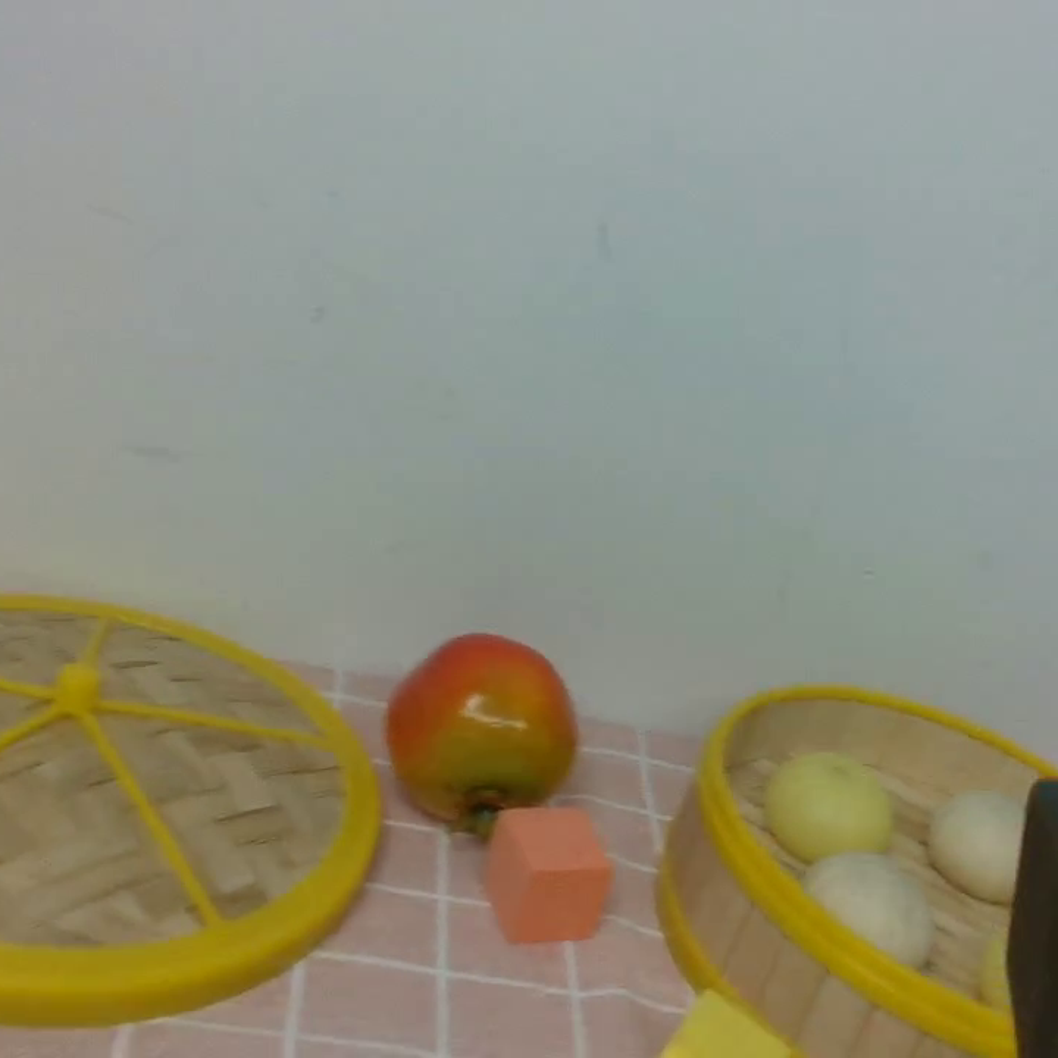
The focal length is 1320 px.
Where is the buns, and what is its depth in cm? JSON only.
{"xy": [826, 804], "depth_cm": 54.6}
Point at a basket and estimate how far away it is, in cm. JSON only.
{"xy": [751, 883], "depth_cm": 47.6}
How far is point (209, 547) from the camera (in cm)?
57.6
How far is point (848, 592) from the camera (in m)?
0.644
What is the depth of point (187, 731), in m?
0.483
